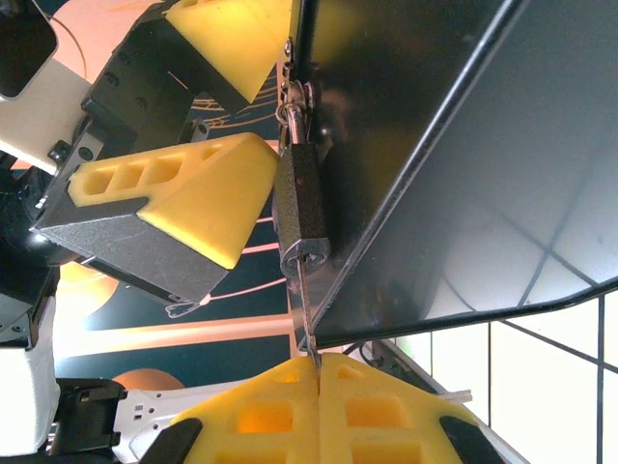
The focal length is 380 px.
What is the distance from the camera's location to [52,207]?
117 mm

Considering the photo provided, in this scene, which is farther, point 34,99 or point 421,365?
point 421,365

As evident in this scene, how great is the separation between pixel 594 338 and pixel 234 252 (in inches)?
8.84

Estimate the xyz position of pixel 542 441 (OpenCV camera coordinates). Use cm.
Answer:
(16.5, 14.5, 26.7)

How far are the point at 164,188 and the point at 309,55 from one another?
58mm

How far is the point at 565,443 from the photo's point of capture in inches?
9.75

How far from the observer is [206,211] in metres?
0.109

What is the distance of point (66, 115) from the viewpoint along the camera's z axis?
16.2 centimetres

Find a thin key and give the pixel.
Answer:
(305, 309)

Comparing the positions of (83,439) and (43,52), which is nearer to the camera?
(43,52)

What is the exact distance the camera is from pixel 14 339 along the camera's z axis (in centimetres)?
24.6

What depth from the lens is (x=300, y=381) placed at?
0.077 metres

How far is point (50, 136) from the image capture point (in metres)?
0.156

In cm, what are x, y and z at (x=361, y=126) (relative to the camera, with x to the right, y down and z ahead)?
(1.1, -2.3, 8.0)

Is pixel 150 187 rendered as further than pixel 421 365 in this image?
No

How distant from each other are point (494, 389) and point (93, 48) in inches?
31.59

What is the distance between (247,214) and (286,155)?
2.2 cm

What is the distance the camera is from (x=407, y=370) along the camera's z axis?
47.1 cm
